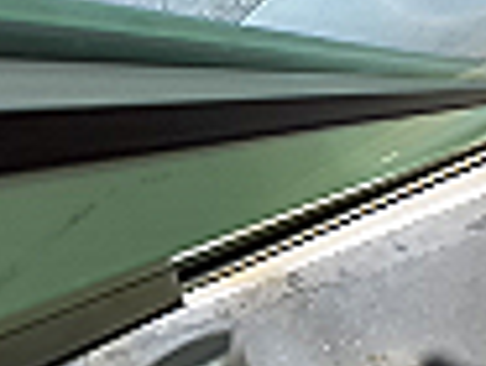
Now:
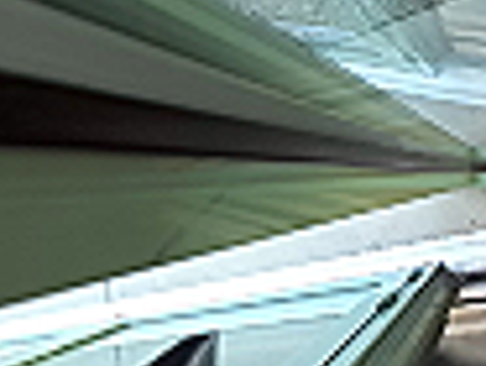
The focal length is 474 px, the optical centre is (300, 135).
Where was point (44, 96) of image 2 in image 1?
moved
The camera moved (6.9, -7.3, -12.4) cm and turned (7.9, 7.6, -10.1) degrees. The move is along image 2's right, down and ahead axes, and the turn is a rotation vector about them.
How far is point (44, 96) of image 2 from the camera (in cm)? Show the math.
In image 1: it moved, so can't triangulate
Estimated depth ≈ 12.0 cm
